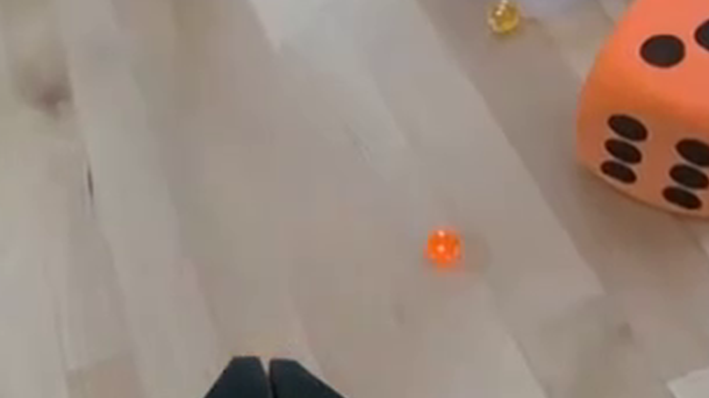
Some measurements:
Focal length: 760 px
Prompt: Determine whether the very small orange bead at column 442, row 245 is positioned at a distance of less than 0.3 metres from the camera.
Response: No.

Prompt: Find the depth of the spot at pixel column 191, row 185. Report lengths in metres.
Response: About 0.461 metres.

Prompt: Estimate the true distance between the spot at pixel column 231, row 52 and the spot at pixel column 675, row 26. Report lengths in metres.
Response: About 0.266 metres.

Prompt: How much distance separates the camera from the spot at pixel column 108, row 12, in metres?
Response: About 0.555 metres.

